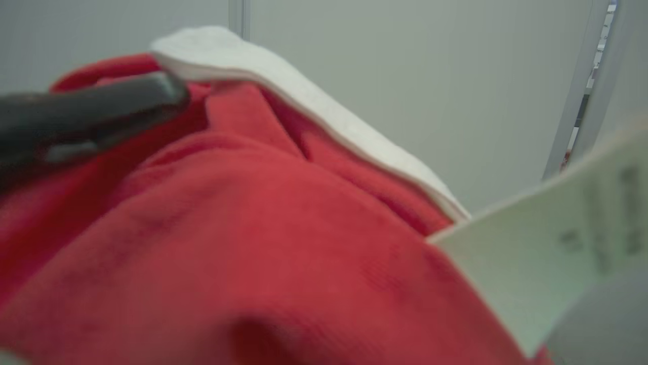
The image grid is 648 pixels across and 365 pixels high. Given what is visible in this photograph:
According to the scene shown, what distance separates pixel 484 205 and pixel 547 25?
1.466 ft

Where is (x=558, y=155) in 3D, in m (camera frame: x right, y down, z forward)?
(0.571, -0.063, 0.582)

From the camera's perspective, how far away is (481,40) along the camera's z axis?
1.969ft

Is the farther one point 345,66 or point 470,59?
point 345,66

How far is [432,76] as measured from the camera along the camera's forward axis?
662 millimetres

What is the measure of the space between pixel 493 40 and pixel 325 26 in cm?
45.0

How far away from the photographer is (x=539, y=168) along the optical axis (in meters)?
0.603

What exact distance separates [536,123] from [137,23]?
1120mm

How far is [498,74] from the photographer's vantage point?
1.971 ft

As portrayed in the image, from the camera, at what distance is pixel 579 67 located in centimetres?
53.3

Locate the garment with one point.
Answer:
[283,244]

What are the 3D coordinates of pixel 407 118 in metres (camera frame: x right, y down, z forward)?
(0.241, -0.180, 0.710)

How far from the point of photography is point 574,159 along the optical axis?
1.862 feet

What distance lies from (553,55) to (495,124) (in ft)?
0.622

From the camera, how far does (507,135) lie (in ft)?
2.032

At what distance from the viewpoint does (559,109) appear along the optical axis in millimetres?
564
